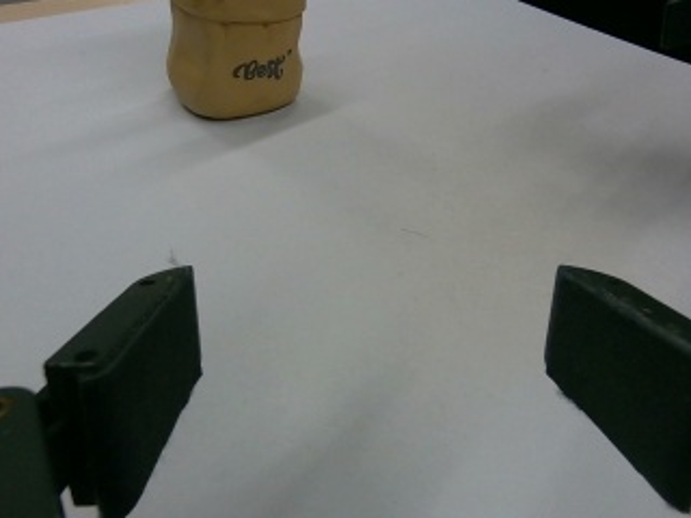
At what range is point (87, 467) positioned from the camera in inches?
2.57

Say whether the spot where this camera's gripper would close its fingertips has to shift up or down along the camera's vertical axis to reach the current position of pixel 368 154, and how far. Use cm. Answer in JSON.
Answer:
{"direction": "up", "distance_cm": 7.2}

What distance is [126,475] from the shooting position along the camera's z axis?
0.068 metres

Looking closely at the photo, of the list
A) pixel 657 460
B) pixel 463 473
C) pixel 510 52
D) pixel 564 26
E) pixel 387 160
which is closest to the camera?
pixel 657 460

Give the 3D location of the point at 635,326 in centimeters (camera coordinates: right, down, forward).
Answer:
(4.8, 1.1, 7.9)

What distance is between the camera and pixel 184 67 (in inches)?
10.64

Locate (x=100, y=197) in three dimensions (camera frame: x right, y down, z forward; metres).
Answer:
(-0.121, -0.030, 0.229)

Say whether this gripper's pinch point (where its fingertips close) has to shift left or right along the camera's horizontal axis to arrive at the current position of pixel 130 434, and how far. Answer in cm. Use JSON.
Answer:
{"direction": "left", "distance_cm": 3.9}

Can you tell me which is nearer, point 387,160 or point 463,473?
point 463,473

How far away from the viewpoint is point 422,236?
242 millimetres

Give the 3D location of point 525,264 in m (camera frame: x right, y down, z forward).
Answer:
(0.091, 0.003, 0.237)

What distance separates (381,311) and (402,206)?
0.249 feet

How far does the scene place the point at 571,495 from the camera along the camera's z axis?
16.0 cm

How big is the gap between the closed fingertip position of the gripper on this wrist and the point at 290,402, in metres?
0.076

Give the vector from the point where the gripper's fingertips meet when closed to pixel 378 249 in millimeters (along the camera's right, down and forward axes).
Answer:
(9, -12, 117)

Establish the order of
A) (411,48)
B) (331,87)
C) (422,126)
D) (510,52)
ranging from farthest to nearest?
(510,52) → (411,48) → (331,87) → (422,126)

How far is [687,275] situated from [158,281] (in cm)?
27.1

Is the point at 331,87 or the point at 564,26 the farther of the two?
the point at 564,26

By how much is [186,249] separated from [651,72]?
477mm

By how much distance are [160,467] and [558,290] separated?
5.07 inches

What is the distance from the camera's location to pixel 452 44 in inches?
17.14

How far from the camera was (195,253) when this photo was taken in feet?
0.696

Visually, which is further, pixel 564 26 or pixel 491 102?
pixel 564 26

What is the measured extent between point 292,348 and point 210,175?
11.7 centimetres

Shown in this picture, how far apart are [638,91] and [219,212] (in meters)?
0.393

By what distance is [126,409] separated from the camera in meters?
0.067

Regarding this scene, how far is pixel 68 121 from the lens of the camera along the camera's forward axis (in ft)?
0.887
